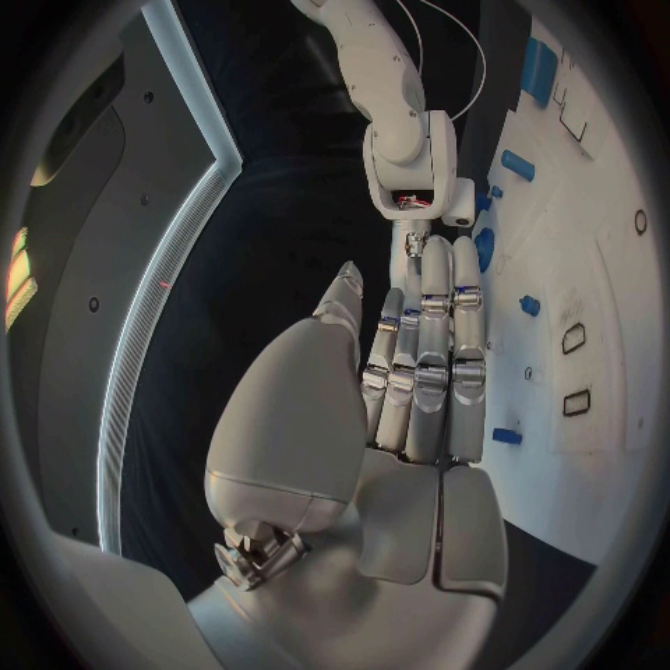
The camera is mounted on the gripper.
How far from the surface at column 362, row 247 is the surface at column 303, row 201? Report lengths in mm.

381 millimetres

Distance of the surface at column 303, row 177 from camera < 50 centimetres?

No

